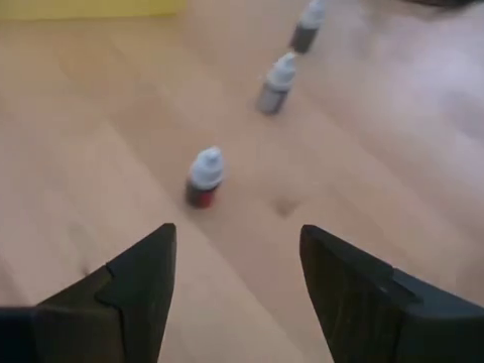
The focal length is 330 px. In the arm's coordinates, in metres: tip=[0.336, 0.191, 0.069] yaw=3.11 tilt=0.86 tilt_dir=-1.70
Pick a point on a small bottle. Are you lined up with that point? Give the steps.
Small bottle: at (206, 174)
Spot straight below the gripper: (215, 283)
Error right in the image ≈ -0.010 m
Error up in the image ≈ 0.049 m
Image right, in the arm's axes = (cos(yaw), sin(yaw)) = (cos(3.11), sin(3.11)) = (-1.000, 0.032)
Image up, in the arm's axes = (-sin(yaw), cos(yaw)) = (-0.032, -1.000)
Move = error right * image right + error up * image up = -0.010 * (-1.000, 0.032) + 0.049 * (-0.032, -1.000) = (0.008, -0.049) m
New position = tip + move = (0.336, 0.191) + (0.008, -0.049) = (0.344, 0.142) m
Length of the move = sqrt(0.008^2 + (-0.049)^2) = 0.050 m
Lined up (within 0.02 m)? 0.050 >= 0.02, so no
